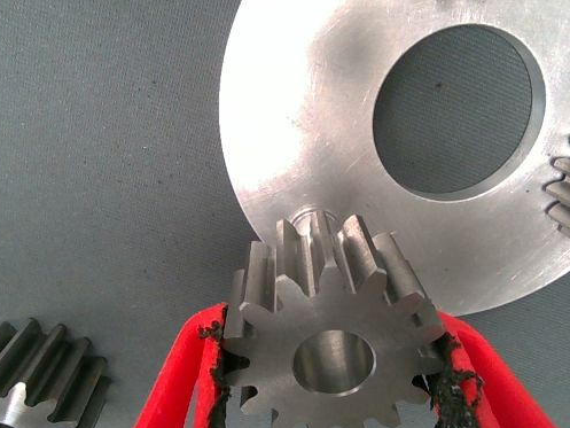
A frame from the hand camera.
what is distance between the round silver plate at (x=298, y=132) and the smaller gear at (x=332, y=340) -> 6.3 centimetres.
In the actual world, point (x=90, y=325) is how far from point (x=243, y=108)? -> 9.6 centimetres.
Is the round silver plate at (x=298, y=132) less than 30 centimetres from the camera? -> Yes.
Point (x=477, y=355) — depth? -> 8.0 centimetres.
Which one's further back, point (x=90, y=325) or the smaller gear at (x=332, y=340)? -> Point (x=90, y=325).
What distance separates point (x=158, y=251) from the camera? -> 15.0 centimetres.
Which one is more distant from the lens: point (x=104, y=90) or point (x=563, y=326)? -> Point (x=563, y=326).
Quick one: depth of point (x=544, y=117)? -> 13.3 centimetres.
